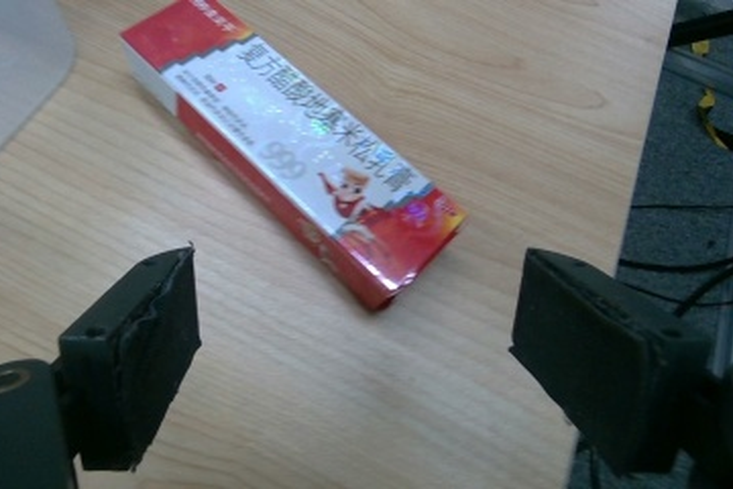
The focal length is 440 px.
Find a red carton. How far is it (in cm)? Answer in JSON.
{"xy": [296, 153], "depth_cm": 15.2}
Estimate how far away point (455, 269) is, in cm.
16.7
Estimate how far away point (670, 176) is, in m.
1.01
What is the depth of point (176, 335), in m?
0.09
